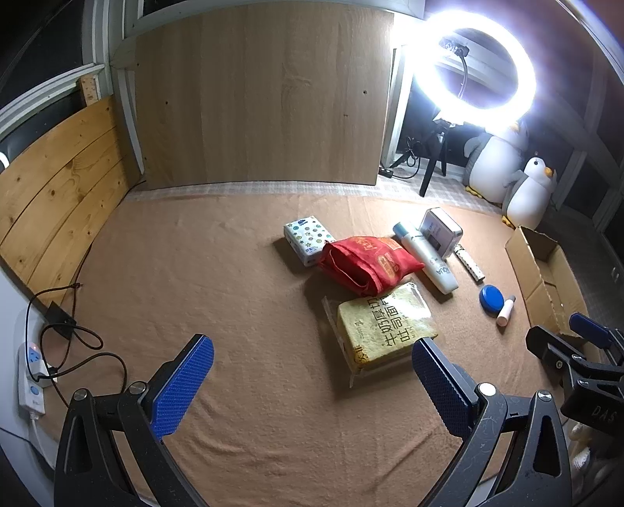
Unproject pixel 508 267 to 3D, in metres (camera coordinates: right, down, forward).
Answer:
(0.408, 0.017, 0.378)

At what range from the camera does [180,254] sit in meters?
0.34

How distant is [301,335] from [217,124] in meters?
0.41

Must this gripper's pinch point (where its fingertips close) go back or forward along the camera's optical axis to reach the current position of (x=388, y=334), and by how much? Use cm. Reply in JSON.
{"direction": "forward", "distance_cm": 11.1}

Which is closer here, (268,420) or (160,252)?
(268,420)

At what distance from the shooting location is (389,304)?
0.875 feet

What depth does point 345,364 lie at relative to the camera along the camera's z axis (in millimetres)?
256

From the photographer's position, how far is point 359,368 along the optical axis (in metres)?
0.23

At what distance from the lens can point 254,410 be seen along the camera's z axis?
21.4cm

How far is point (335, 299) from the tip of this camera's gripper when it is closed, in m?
0.18

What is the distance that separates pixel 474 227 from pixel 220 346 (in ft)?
1.78

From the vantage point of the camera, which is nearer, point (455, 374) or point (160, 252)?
point (455, 374)

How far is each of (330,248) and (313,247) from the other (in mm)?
39

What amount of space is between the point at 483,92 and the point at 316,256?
44.0 cm

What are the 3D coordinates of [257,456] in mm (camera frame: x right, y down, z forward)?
(-59, 204, 179)

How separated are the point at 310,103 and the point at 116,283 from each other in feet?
1.56

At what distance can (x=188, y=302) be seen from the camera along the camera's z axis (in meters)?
0.29

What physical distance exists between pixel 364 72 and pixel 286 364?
0.49m

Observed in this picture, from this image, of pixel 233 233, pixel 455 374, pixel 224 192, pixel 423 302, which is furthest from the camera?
pixel 224 192

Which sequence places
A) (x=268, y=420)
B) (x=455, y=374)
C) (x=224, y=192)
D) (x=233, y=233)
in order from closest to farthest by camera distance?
(x=455, y=374) → (x=268, y=420) → (x=233, y=233) → (x=224, y=192)

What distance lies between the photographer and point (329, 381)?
0.24m

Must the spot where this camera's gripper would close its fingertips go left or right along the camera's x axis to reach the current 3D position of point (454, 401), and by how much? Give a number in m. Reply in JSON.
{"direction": "right", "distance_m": 0.049}

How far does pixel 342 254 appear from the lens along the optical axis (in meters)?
0.28

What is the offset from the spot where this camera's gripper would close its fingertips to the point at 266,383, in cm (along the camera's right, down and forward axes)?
(-5.3, 10.2, 10.5)

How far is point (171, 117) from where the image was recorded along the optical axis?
0.35m

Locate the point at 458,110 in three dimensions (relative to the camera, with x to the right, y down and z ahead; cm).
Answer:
(27.7, -28.7, 33.1)

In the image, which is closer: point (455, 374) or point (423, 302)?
point (455, 374)
